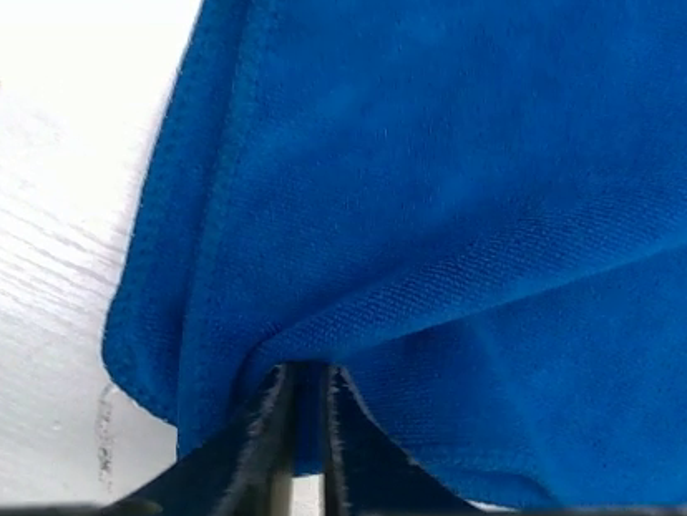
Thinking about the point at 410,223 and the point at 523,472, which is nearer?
the point at 410,223

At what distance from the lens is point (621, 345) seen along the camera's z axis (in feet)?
0.59

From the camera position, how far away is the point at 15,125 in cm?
14.2

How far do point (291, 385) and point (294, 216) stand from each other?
1.72 inches

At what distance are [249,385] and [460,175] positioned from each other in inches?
2.84

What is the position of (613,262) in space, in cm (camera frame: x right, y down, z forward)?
(7.0, 0.1, 16.8)

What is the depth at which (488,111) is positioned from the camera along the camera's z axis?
15.7 centimetres

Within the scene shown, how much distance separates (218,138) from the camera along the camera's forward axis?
0.484 ft

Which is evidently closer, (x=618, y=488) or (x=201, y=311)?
(x=201, y=311)

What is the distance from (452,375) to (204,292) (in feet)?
0.22

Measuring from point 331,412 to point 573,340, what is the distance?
9.2 centimetres

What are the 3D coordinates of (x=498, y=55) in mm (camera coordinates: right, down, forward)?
(37, -48, 154)

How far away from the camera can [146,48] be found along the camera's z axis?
0.14 metres

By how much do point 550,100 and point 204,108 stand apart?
0.08 m

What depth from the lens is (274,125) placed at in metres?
0.15

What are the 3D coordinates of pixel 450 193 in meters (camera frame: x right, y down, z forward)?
(0.026, -0.016, 0.159)

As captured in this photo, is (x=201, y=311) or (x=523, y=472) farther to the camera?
(x=523, y=472)

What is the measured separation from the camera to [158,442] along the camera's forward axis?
0.525 ft

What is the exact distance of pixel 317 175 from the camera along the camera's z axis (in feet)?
0.50

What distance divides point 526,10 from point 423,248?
2.40 inches

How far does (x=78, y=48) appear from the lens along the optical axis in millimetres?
141
